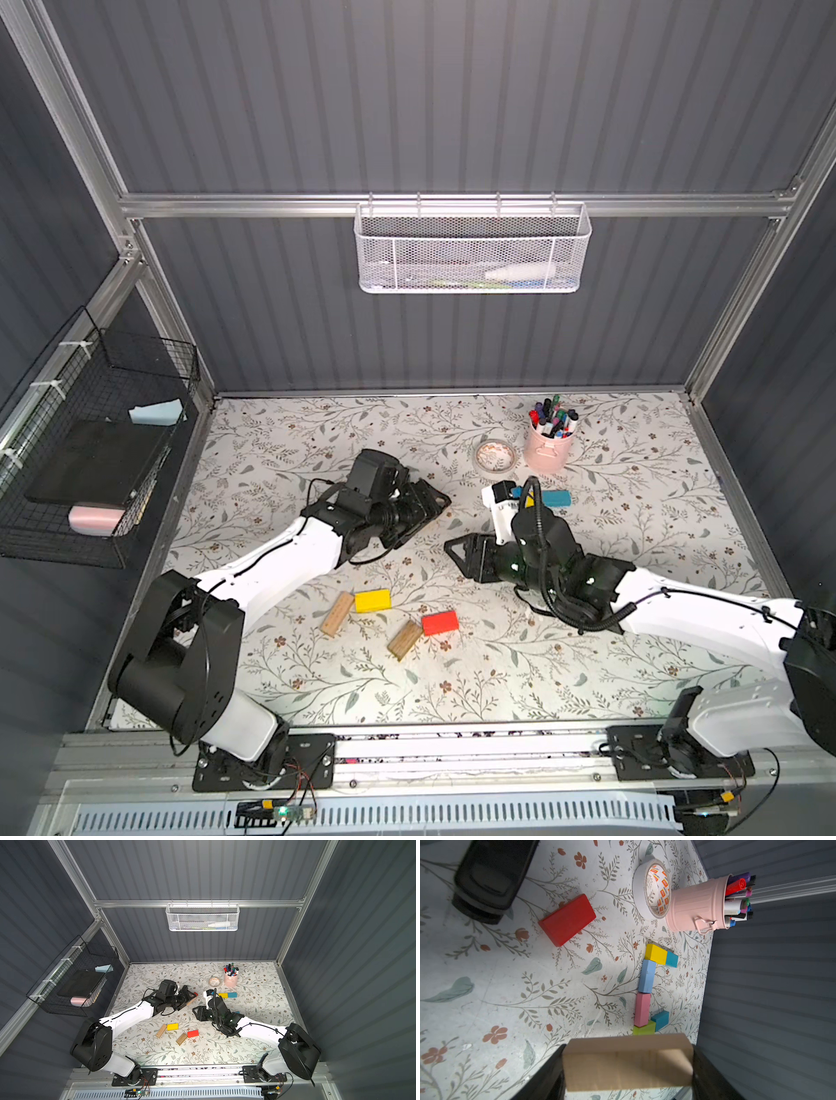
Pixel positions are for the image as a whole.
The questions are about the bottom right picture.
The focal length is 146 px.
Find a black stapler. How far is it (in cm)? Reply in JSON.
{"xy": [492, 876], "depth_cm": 9.3}
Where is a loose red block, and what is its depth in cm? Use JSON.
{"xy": [567, 919], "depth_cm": 15.9}
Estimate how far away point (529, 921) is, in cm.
14.7
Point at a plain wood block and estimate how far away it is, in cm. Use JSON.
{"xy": [626, 1062], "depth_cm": 7.9}
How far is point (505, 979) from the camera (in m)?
0.138
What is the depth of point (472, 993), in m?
0.123
